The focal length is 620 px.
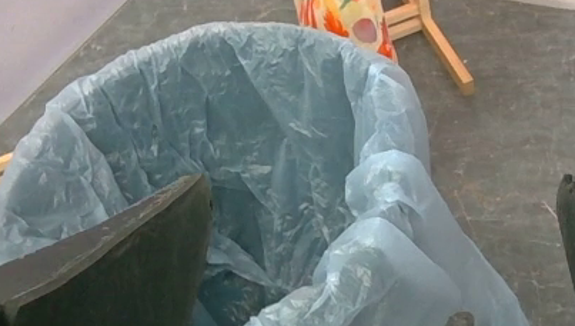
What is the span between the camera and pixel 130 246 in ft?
0.363

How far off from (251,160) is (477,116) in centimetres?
30.2

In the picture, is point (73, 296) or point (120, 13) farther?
point (120, 13)

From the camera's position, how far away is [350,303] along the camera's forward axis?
0.284 metres

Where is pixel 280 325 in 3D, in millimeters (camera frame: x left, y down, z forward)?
(2, 72, 286)

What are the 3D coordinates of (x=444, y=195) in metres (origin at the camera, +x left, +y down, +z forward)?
(-0.162, 0.033, 0.621)

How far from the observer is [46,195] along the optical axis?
1.298 feet

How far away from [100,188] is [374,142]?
188 millimetres

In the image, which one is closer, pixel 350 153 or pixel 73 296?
pixel 73 296

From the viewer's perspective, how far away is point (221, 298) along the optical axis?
0.518 metres

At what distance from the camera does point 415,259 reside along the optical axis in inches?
11.93

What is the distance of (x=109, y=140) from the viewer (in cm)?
43.3

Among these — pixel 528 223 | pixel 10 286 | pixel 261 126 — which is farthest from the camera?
pixel 528 223

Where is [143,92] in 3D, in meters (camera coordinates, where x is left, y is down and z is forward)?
(0.096, -0.049, 0.439)

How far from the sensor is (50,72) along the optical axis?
3.110 ft

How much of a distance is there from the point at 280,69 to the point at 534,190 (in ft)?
1.038

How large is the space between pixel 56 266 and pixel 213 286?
0.430 meters

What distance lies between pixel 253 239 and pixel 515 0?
1.605 feet

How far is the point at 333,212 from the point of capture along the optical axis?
482mm

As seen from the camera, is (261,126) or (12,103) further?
(12,103)

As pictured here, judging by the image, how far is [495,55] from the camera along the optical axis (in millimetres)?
717

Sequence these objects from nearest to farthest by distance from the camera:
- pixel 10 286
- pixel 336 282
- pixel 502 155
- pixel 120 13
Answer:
pixel 10 286
pixel 336 282
pixel 502 155
pixel 120 13
